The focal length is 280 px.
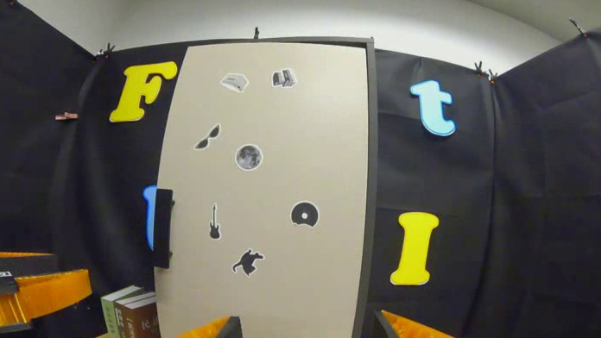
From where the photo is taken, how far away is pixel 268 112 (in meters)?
0.399

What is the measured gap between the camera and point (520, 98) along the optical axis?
81.6cm

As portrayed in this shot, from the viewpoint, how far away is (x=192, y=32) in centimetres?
112.6

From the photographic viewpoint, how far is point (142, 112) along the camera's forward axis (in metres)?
0.978

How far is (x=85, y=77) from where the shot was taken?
1.006 metres

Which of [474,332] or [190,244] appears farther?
[474,332]

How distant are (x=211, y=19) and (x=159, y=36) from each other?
11.16 inches

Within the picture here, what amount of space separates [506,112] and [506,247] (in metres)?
0.612

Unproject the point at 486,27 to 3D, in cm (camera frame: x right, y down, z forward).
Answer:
(102.6, -93.6, 110.3)

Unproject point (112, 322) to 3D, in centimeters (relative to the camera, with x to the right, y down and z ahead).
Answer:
(-47.7, 42.0, 47.4)

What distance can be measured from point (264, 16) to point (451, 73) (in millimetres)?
894

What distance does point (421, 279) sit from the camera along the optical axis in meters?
0.846

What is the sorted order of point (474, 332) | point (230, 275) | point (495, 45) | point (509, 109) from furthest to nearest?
point (495, 45), point (509, 109), point (474, 332), point (230, 275)

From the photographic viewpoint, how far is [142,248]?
0.868 m

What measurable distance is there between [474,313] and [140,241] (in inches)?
52.20

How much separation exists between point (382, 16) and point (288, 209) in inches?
48.89

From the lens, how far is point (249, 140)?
0.389 m

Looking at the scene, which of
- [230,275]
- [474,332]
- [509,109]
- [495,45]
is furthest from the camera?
[495,45]

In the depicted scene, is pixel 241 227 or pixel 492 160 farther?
pixel 492 160

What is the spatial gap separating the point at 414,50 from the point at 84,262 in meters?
1.770

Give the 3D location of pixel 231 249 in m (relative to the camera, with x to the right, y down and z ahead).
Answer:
(-0.094, 0.123, 0.355)

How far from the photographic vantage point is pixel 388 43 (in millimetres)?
1076

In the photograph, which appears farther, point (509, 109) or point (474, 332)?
point (509, 109)
